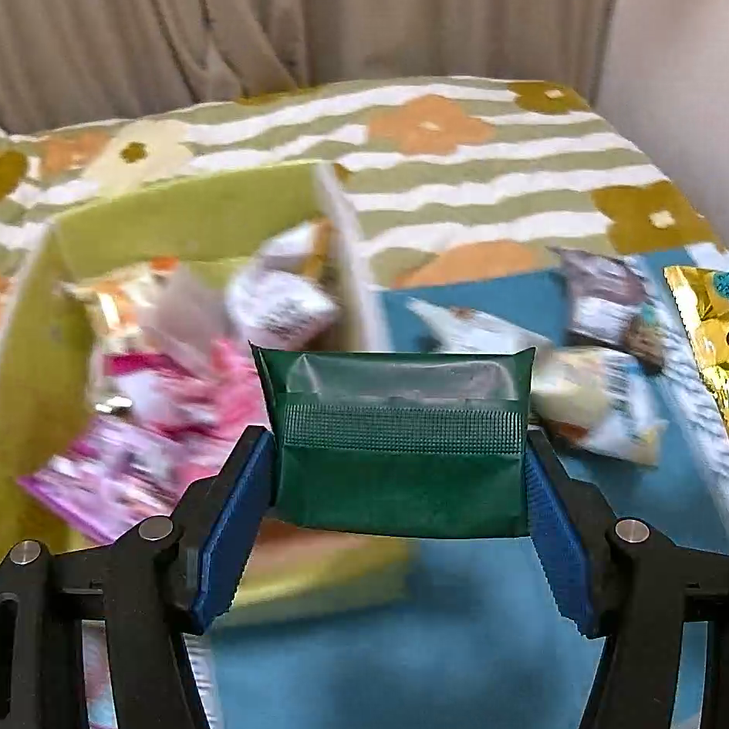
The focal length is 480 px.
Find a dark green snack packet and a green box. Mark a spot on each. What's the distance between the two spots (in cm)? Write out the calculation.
Dark green snack packet: at (396, 447), depth ≈ 11.2 cm
Green box: at (34, 385), depth ≈ 25.8 cm
Gap across the image ≈ 25.2 cm
Depth gap = 25.8 − 11.2 = 14.6 cm
Straight-line distance = √(gap across the image² + depth gap²) = √(25.2² + 14.6²) = 29.1 cm
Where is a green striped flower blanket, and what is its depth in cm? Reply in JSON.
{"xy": [473, 153], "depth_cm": 93.3}
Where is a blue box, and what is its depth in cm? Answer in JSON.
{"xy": [412, 693], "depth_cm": 21.7}
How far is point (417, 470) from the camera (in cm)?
11.0
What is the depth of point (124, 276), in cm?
33.9
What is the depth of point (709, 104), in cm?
80.4
